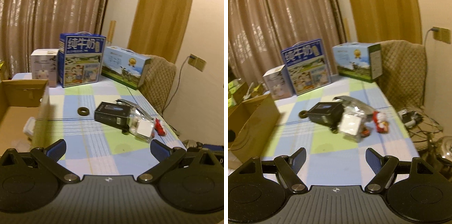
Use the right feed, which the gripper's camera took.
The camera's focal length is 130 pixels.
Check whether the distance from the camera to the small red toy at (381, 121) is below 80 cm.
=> yes
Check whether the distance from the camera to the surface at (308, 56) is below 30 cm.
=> no
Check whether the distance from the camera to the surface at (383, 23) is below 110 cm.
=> yes
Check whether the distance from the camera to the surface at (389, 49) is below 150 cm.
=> yes
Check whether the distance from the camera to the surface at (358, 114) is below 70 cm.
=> yes
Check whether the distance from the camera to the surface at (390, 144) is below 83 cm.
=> yes
